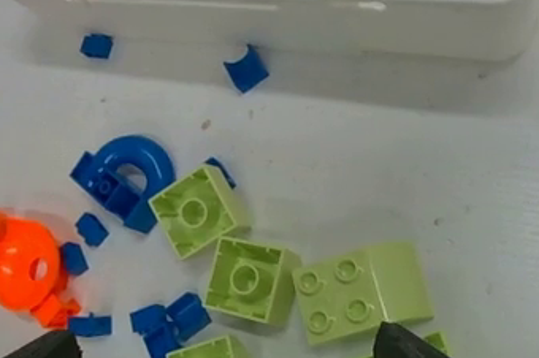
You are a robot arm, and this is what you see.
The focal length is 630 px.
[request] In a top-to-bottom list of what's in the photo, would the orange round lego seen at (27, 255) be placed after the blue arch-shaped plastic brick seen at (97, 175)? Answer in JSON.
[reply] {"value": "yes"}
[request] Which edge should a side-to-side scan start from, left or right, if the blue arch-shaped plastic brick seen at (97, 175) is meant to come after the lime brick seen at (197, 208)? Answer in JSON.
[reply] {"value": "right"}
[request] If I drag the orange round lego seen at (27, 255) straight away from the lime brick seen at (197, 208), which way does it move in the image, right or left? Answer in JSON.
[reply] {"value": "left"}
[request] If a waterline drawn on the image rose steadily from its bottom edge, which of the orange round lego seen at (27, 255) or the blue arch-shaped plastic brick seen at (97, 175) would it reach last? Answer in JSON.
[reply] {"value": "the blue arch-shaped plastic brick"}
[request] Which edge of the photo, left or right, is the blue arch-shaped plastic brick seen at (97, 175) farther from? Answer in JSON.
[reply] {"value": "right"}
